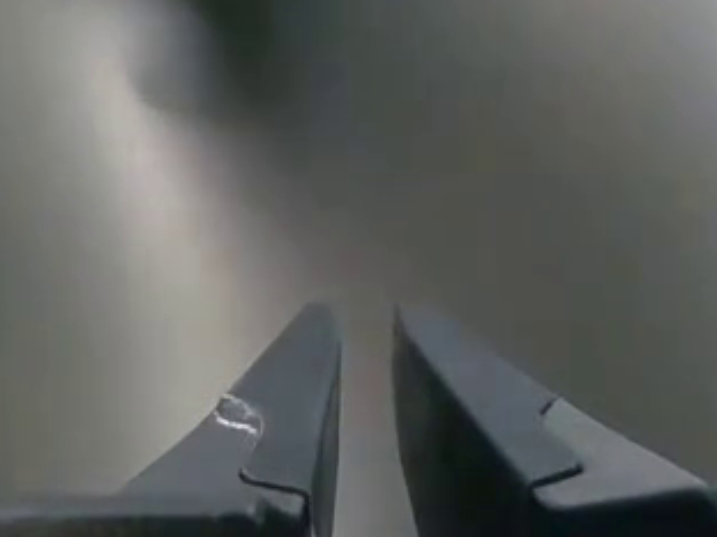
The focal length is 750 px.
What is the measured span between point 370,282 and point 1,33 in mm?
240

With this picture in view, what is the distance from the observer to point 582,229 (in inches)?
12.49

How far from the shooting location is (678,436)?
0.922 ft

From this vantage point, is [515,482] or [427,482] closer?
[515,482]

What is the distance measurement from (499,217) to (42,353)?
19.7 cm

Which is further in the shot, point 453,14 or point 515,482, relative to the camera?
point 453,14

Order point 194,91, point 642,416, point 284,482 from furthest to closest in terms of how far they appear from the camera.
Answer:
point 194,91 → point 642,416 → point 284,482

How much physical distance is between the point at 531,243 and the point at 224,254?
12.8 cm

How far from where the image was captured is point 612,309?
0.990 feet

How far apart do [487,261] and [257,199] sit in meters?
0.102

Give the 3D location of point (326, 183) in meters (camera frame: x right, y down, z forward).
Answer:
(-0.015, -0.038, 0.329)

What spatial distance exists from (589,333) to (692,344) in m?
0.038

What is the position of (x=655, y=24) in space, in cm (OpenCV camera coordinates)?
(14.2, -11.8, 36.1)

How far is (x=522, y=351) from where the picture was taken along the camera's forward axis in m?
0.296

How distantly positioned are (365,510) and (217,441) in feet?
0.715

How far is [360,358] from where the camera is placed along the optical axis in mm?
296

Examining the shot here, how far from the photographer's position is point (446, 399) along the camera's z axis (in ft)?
0.267

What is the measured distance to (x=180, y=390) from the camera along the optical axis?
0.957 feet

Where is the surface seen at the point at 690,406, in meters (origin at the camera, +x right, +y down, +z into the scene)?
(0.121, 0.050, 0.285)

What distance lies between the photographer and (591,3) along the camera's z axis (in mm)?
368

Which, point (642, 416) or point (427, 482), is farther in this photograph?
point (642, 416)

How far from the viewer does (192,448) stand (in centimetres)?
6.5

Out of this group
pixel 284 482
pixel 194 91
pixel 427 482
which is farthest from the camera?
pixel 194 91
